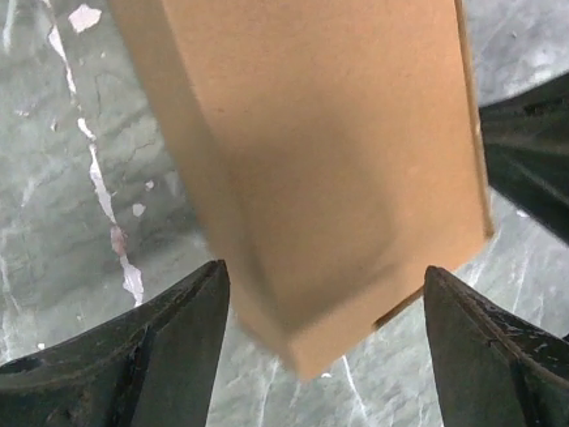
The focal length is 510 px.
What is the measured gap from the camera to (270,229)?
0.14 m

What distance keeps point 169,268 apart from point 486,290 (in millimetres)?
196

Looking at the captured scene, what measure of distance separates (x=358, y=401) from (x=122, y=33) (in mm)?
197

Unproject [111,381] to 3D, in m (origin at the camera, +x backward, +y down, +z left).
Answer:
(-0.081, 0.026, 0.026)

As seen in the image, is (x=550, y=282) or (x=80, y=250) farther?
(x=550, y=282)

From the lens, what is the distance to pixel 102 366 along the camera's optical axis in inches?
3.11

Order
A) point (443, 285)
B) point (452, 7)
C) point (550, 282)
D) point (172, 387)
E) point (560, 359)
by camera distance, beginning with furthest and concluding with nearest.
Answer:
point (550, 282), point (452, 7), point (443, 285), point (172, 387), point (560, 359)

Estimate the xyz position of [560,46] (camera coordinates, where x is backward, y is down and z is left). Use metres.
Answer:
(-0.281, -0.097, -0.159)

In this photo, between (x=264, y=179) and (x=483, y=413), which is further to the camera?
(x=264, y=179)

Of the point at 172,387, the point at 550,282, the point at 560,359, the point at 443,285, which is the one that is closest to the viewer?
the point at 560,359

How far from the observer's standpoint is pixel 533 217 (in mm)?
195

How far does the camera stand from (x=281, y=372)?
0.733 ft

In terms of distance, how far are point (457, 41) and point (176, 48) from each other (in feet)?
0.30

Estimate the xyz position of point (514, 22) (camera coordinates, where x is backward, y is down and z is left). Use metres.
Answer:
(-0.254, -0.099, -0.119)

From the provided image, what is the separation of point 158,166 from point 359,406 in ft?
0.53

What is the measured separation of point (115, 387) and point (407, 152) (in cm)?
11.3

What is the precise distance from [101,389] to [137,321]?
0.082ft

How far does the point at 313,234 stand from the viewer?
150mm

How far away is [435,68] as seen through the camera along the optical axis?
158 millimetres

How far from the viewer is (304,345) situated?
0.521 ft

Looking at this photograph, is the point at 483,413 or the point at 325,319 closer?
the point at 483,413

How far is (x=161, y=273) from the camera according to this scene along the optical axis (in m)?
0.18

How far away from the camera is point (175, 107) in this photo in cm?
14.4
